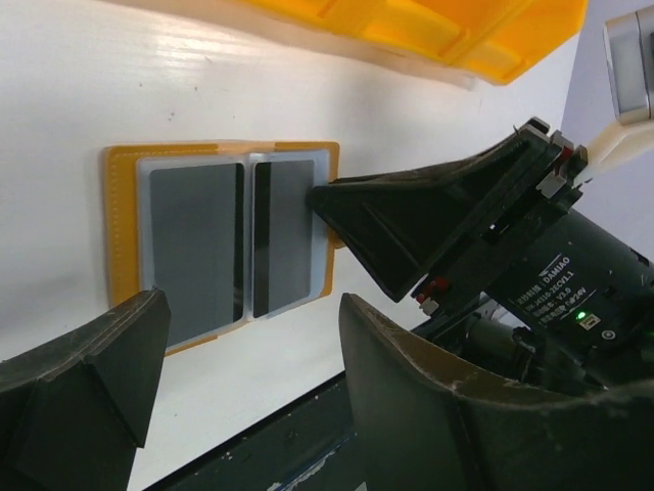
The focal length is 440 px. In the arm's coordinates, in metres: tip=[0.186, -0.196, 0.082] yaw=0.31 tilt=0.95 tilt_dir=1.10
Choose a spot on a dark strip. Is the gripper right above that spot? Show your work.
Dark strip: at (264, 168)
Going straight down, the gripper lands at: (148, 257)
Offset right in the picture ≈ 0.071 m
Offset up in the picture ≈ 0.035 m
Picture right, in the arm's axes = (cos(yaw), sin(yaw)) = (cos(0.31), sin(0.31)) = (0.952, 0.305)
Picture up, in the arm's axes = (-sin(yaw), cos(yaw)) = (-0.305, 0.952)
Move = offset right · picture right + offset up · picture up = 0.071 · (0.952, 0.305) + 0.035 · (-0.305, 0.952) = (0.057, 0.055) m
Target = tip + move = (0.186, -0.196) + (0.057, 0.055) = (0.243, -0.141) m
Distance to move = √(0.057² + 0.055²) = 0.079 m
Lined up (within 0.02 m)? 0.079 ≥ 0.02, so no
